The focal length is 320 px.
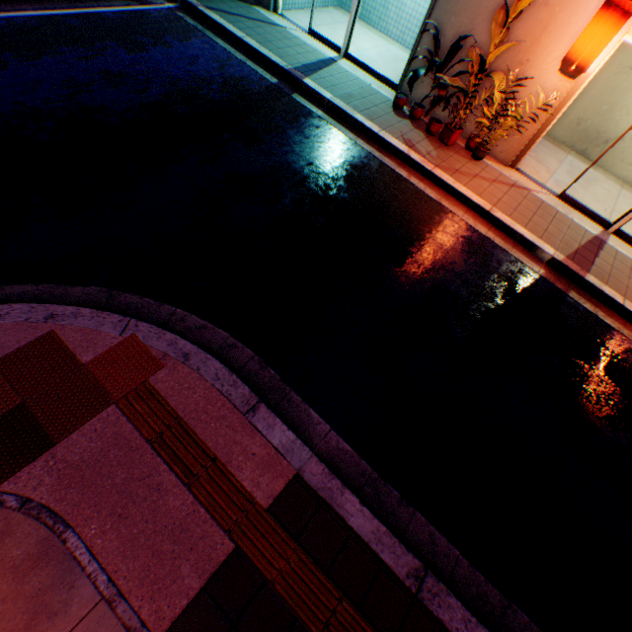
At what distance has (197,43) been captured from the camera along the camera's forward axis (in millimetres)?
7184

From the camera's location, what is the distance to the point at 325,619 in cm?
243

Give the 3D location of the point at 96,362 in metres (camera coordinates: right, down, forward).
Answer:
(-2.09, 0.45, 3.00)

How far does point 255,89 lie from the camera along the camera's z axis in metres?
6.75

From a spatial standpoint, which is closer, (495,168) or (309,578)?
(309,578)

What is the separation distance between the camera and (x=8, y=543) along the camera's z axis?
2.26m

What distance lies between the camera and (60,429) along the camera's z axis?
2668 millimetres

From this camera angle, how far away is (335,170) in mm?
5906

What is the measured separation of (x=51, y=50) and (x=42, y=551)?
793cm

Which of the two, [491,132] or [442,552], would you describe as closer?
[442,552]

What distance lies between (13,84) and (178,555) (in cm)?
721

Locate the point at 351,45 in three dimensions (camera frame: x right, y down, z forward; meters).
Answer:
(0.97, -7.49, 8.77)

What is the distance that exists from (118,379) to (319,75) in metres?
7.81

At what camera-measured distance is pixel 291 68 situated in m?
7.18

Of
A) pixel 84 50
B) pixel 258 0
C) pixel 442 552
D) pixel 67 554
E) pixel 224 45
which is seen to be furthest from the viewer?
pixel 258 0

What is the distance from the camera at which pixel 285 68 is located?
7.11m

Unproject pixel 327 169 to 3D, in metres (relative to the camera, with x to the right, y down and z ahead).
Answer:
(0.21, -2.72, 5.86)

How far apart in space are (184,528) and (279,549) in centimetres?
79

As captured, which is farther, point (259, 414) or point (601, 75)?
point (601, 75)

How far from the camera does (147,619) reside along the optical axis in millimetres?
2221

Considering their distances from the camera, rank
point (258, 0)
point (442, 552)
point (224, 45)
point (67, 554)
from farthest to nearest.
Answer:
point (258, 0) → point (224, 45) → point (442, 552) → point (67, 554)

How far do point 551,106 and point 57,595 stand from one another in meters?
9.52

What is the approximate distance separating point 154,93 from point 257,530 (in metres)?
7.15
